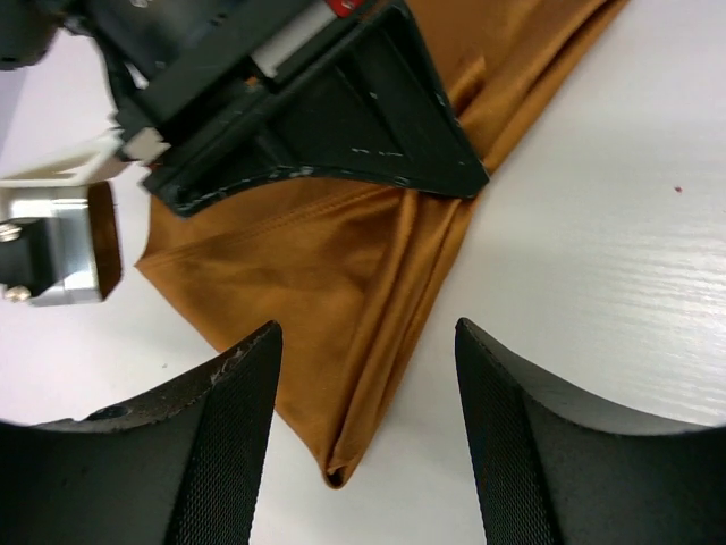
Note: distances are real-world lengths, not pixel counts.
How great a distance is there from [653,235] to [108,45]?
0.207 meters

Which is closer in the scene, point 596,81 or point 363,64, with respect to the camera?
point 363,64

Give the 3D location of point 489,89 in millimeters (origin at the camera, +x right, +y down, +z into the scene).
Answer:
(54, -84, 200)

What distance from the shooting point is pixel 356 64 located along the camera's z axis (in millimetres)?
150

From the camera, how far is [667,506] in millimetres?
48

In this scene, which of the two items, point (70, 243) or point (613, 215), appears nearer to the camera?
point (70, 243)

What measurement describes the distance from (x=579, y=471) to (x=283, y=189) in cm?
23.2

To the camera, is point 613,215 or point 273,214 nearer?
point 613,215

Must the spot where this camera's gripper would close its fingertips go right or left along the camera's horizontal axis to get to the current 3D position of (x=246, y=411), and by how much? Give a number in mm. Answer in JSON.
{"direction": "left", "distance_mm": 28}

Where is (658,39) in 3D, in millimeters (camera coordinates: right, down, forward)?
(119, -97, 180)

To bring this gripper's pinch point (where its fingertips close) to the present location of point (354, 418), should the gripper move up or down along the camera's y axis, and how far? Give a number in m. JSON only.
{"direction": "down", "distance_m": 0.048}

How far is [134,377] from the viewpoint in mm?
300

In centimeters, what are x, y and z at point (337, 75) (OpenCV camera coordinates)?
(-1.1, -6.8, 15.2)

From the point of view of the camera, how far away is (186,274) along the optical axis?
0.287m

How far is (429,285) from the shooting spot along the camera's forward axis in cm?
20.3

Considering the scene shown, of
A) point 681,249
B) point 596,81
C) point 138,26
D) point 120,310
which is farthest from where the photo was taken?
point 120,310

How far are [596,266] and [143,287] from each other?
0.287 meters

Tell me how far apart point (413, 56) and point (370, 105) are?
0.022m

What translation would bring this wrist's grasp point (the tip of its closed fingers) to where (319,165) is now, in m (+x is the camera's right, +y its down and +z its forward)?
(-0.016, -0.058, 0.010)

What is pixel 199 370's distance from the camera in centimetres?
10.2

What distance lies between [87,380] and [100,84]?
271 mm

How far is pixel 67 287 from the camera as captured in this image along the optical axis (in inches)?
5.66

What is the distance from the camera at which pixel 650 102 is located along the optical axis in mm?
177

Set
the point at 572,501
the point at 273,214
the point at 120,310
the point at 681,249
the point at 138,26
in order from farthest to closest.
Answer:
the point at 120,310 → the point at 273,214 → the point at 681,249 → the point at 138,26 → the point at 572,501

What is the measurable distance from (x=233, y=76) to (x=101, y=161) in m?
0.048

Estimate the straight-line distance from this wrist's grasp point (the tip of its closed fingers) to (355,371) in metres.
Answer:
0.066

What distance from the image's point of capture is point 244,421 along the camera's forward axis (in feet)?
0.354
